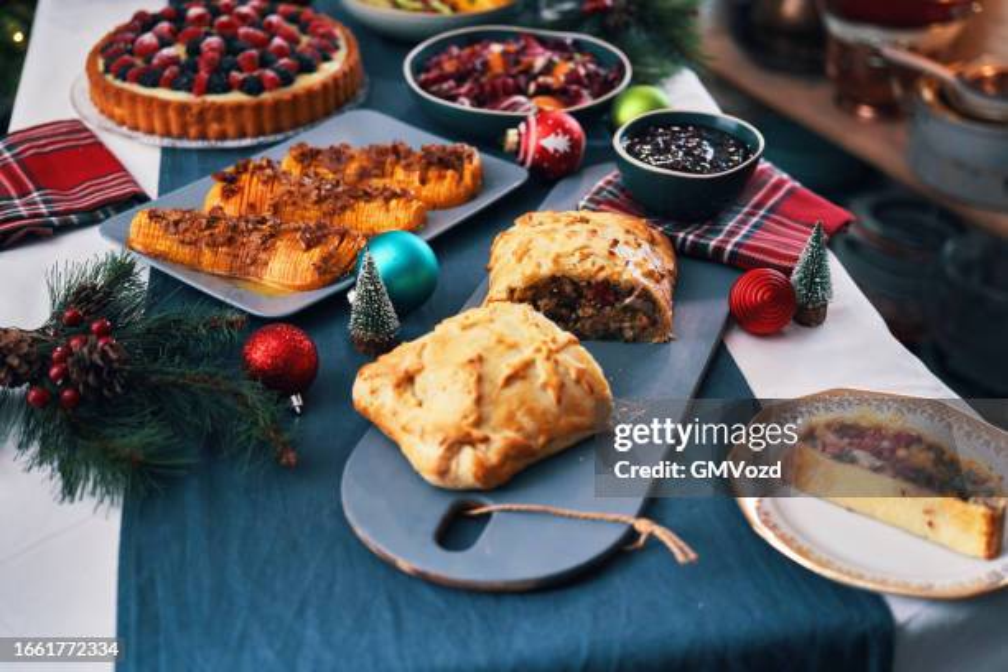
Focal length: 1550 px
does the golden puff pastry at pixel 485,396 sit closer to the lens than the tart crust does
a. Yes b. No
Answer: a
So how far away from us is the red plaid napkin at pixel 740,224 in this picture?
a. 0.74 m b. 1.38 m
Answer: b
Say the depth of the red cabbage salad bowl at pixel 513,76.
a. 1.58 m b. 2.72 m
Answer: a
what depth is the point at 658,135 at
a. 0.15 m b. 0.67 m c. 1.40 m d. 0.32 m
Answer: c
Depth of the point at 979,550 from the viewer?
a. 4.66 m b. 9.74 m c. 1.06 m d. 2.23 m
Answer: c
What's the depth to the point at 615,191?
a. 0.22 m b. 1.43 m c. 0.41 m d. 0.76 m
Answer: b
Quick one: depth of the point at 142,60?
a. 3.05 m b. 1.58 m c. 0.82 m d. 0.43 m
Answer: b
